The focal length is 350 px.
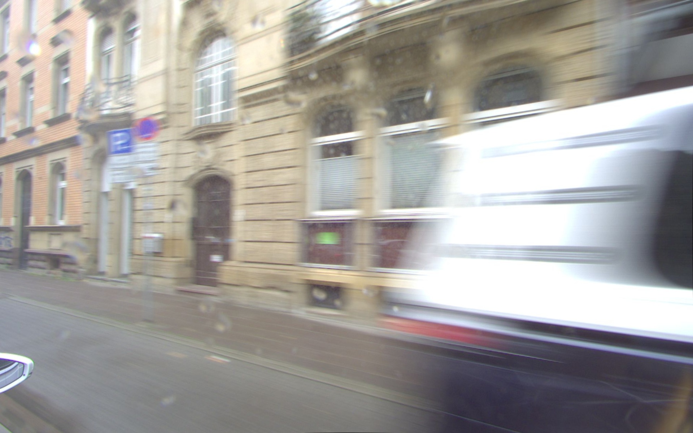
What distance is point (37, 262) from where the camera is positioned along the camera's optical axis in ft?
40.4

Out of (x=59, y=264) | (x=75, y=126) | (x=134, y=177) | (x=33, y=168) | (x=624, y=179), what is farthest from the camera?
(x=33, y=168)

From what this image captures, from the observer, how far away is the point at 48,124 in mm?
12359

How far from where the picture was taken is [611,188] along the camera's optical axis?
119 centimetres

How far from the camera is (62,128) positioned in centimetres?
1170

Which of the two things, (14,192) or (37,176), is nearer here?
(37,176)

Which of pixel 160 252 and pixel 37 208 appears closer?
pixel 160 252

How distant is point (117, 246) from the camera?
981 centimetres

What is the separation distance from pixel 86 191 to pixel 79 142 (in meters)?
1.60

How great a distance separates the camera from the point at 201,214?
28.5 ft

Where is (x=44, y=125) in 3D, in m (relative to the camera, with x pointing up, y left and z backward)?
(3.33, 10.68, -12.52)

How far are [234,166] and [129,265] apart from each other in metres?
5.20

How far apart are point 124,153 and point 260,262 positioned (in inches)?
116

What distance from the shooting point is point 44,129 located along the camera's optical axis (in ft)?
40.8

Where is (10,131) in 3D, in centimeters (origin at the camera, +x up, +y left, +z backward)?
(355, 1350, -1422)

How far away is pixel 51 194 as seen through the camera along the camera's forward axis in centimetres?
1203

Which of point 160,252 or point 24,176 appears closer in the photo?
point 160,252

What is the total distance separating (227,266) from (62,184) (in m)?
9.13

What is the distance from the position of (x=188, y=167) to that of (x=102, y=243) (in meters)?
4.70

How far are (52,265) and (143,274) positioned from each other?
19.0ft

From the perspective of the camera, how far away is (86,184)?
10.6 m

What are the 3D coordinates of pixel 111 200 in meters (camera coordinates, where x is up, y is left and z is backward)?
(0.66, 7.19, -10.82)

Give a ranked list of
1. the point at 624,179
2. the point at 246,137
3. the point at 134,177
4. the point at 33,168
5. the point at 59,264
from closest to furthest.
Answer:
1. the point at 624,179
2. the point at 134,177
3. the point at 246,137
4. the point at 59,264
5. the point at 33,168
